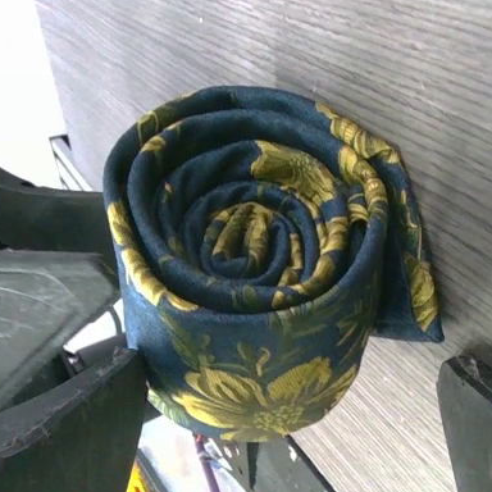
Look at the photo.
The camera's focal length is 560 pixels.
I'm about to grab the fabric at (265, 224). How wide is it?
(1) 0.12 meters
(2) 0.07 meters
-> (2) 0.07 meters
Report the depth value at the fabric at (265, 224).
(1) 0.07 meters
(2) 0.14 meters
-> (2) 0.14 meters
